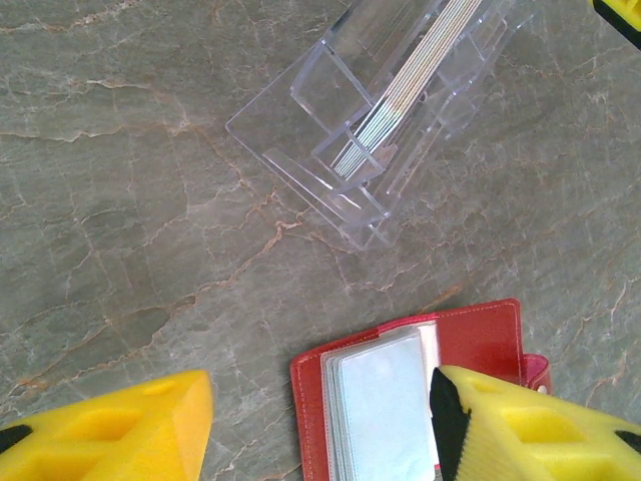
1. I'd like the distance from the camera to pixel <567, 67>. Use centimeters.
Somewhere near 31.3 centimeters.
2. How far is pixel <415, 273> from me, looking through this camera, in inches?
It's 9.7 inches away.
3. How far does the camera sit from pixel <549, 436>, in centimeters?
Estimated at 7.0 centimeters.
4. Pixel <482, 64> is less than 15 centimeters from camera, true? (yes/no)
no
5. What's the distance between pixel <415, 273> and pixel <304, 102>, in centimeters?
About 12.1 centimeters apart.
